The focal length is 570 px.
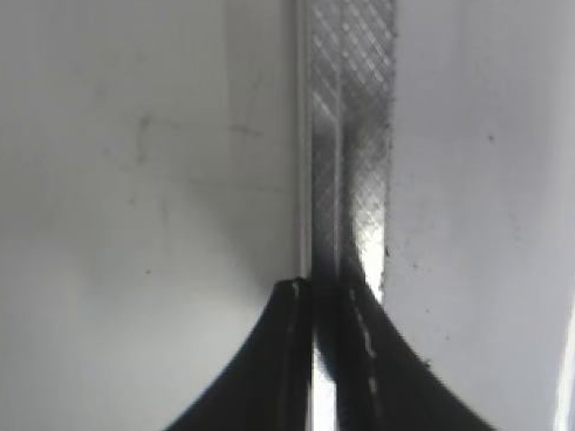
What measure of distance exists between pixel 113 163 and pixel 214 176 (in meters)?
0.019

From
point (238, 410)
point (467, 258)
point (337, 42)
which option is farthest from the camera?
point (467, 258)

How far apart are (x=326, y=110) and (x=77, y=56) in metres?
0.046

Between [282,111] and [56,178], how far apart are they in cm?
4.5

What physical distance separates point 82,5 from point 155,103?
21 mm

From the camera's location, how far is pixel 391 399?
0.255 ft

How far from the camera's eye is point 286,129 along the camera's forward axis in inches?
4.26

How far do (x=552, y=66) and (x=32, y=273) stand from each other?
11.1cm

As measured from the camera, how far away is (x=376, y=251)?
119 millimetres

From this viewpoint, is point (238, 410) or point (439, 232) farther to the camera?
point (439, 232)

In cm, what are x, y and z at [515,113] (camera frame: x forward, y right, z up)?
(11.2, 4.5, 2.0)

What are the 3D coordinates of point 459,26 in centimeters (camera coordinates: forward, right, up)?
(10.3, 3.2, 3.5)

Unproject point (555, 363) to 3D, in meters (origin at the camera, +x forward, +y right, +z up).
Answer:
(0.143, 0.065, -0.036)

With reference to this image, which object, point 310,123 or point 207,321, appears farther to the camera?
point 207,321

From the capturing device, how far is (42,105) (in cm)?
10.6

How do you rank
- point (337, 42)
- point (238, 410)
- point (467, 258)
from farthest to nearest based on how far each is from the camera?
1. point (467, 258)
2. point (337, 42)
3. point (238, 410)

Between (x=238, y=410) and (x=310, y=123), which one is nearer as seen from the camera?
(x=238, y=410)

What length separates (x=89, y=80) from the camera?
0.344ft

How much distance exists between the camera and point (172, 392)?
0.438 feet

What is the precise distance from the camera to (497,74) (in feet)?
0.354

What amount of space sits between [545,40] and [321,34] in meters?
0.045

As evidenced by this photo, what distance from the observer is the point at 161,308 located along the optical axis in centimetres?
12.5

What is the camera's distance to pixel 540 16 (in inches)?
4.21
